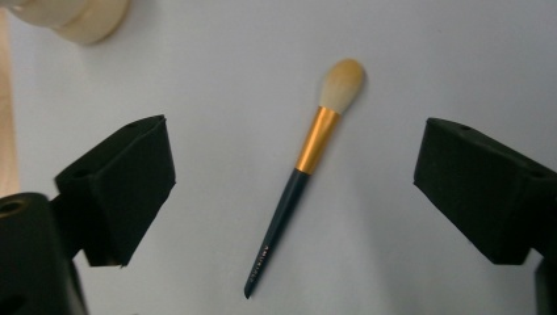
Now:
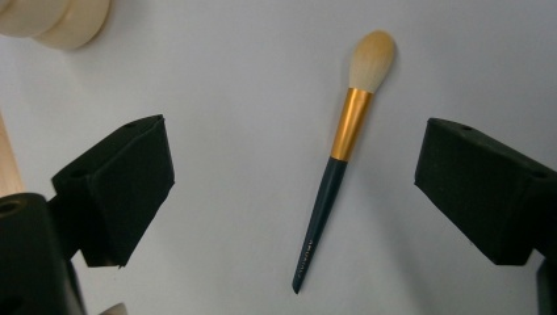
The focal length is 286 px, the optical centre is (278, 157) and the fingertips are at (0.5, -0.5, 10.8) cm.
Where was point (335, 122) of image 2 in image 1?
[304, 136]
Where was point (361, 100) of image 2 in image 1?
[329, 119]
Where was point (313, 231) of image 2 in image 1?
[270, 237]
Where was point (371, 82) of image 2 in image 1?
[338, 103]
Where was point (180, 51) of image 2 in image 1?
[181, 58]
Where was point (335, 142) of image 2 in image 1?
[301, 155]
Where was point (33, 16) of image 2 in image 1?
[55, 10]
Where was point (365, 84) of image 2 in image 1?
[333, 105]
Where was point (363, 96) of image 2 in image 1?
[331, 115]
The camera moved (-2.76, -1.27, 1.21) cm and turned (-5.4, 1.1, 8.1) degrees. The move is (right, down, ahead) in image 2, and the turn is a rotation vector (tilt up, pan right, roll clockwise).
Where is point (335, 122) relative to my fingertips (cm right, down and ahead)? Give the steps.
In image 1: (304, 136)
Lens distortion: small
Corrected for the turn = (304, 136) rotated by (5.4, -1.1, -8.1) degrees = (294, 106)
Shift in x = 294 - 335 = -41 px
Pixels from centre = 294 - 278 = 16 px
Depth = (focal length * move right - pixels from centre * move ahead) / shift = (286 * (-2.76) - 16 * 1.21) / (-41) = (-789.36 - 19.36) / (-41) = -808.72 / (-41) = 19.7 cm
Right of the camera = (x - centre x) * depth / focal length = (335 - 278) * 19.7 / 286 = 3.9 cm
Down from the camera = (y - centre y) * depth / focal length = (122 - 157) * 19.7 / 286 = -2.4 cm
From the fingertips = (right, down, depth) - fingertips = (3.9, -2.4, 19.7) - (0.5, -0.5, 10.8) = (3.4, -1.9, 8.9) cm
Between the fingers? no
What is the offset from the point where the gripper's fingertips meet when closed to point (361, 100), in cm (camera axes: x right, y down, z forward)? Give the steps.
In image 1: (329, 119)
Lens distortion: small
Corrected for the turn = (329, 119) rotated by (5.4, -1.1, -8.1) degrees = (316, 85)
Shift in x = 316 - 361 = -45 px
Pixels from centre = 316 - 278 = 38 px
Depth = (focal length * move right - pixels from centre * move ahead) / shift = (286 * (-2.76) - 38 * 1.21) / (-45) = (-789.36 - 45.98) / (-45) = -835.34 / (-45) = 18.6 cm
Right of the camera = (x - centre x) * depth / focal length = (361 - 278) * 18.6 / 286 = 5.4 cm
Down from the camera = (y - centre y) * depth / focal length = (100 - 157) * 18.6 / 286 = -3.7 cm
From the fingertips = (right, down, depth) - fingertips = (5.4, -3.7, 18.6) - (0.5, -0.5, 10.8) = (4.9, -3.2, 7.8) cm
Between the fingers? no
